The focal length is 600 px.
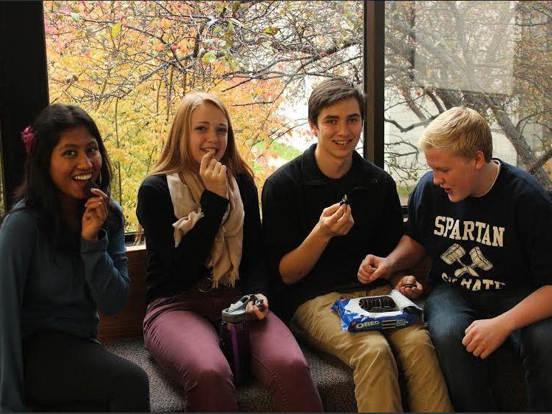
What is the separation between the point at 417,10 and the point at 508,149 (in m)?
0.82

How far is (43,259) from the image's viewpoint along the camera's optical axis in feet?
5.55

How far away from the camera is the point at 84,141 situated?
175 centimetres

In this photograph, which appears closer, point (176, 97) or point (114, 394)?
point (114, 394)

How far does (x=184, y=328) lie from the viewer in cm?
180

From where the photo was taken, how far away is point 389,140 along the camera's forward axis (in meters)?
2.73

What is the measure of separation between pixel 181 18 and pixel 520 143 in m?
1.77

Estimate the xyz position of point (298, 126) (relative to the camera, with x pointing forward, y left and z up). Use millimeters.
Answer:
(2615, -97, 352)

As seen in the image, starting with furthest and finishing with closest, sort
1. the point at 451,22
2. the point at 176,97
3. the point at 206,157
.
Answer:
the point at 451,22
the point at 176,97
the point at 206,157

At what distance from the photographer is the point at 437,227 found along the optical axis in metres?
2.01

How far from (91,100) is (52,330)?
0.96 meters

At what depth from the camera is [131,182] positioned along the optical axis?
7.81 feet

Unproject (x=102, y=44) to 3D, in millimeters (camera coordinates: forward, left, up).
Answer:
(2303, 665, 621)

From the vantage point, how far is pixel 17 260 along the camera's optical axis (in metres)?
1.62

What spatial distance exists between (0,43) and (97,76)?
0.38m

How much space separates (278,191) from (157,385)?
739mm

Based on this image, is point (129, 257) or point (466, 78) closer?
point (129, 257)

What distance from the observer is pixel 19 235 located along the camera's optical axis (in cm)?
164

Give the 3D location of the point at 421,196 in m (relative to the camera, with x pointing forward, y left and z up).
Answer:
(2.06, -0.50, 0.04)

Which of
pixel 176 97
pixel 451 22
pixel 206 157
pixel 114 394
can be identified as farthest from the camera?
pixel 451 22

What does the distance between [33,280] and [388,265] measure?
1118mm

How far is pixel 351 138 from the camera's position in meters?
2.03
